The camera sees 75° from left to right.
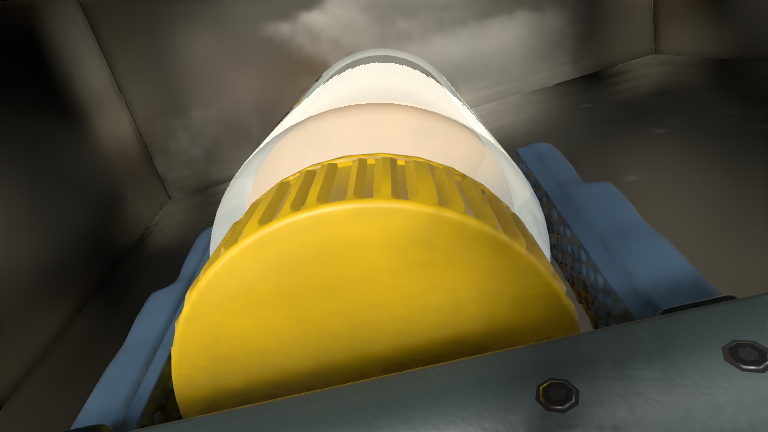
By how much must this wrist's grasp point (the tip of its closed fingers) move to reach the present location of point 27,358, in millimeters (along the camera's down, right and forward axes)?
(62, -153, 66)

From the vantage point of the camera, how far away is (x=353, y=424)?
0.061 meters

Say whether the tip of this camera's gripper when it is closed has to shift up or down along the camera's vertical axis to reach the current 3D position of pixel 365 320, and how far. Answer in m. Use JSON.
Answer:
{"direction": "down", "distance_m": 0.017}

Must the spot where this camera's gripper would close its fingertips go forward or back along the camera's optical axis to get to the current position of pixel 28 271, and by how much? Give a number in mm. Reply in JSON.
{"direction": "forward", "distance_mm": 83}

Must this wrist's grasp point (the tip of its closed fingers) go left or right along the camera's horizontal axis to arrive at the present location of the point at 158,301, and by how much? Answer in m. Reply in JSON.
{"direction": "left", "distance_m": 0.053}

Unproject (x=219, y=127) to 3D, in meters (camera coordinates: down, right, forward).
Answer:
(-0.074, -0.137, 0.420)

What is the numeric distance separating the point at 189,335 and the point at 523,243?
56 mm

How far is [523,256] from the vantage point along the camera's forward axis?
77 mm

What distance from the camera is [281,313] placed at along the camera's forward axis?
80mm

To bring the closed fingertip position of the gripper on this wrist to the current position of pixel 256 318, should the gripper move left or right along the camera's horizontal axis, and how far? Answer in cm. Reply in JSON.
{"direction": "left", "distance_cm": 1.9}

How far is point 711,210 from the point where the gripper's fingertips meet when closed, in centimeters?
13.1

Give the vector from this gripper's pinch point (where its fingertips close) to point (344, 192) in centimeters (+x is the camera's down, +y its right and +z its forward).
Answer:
(-0.3, -0.4, -7.3)

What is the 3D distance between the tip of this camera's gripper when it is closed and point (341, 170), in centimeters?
6.3

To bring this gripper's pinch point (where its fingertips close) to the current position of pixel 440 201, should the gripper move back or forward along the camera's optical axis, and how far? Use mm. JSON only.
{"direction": "back", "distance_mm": 77}

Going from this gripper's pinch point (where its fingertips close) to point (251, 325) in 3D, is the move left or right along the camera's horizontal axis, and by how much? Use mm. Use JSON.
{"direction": "left", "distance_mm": 20}

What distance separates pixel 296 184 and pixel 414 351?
0.113 feet

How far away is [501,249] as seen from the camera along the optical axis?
0.076 m

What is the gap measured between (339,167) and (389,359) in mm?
35

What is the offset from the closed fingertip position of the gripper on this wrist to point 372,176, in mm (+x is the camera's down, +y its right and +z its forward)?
(-6, 0, -67)

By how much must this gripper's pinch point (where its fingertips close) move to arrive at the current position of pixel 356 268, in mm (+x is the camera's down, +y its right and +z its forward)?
(9, -2, -75)
